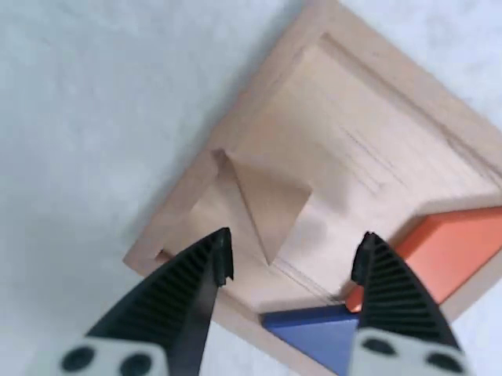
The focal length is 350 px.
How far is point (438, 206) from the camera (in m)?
0.14
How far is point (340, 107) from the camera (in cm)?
12.6
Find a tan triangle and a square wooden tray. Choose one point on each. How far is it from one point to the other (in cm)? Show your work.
Tan triangle: at (276, 199), depth ≈ 13.5 cm
Square wooden tray: at (342, 142), depth ≈ 13.0 cm
Offset in the image plane ≈ 3.2 cm
Depth offset = 13.5 − 13.0 = 0.5 cm
Distance = √(offset in the image plane² + depth offset²) = √(3.2² + 0.5²) = 3.2 cm
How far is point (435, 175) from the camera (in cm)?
13.3
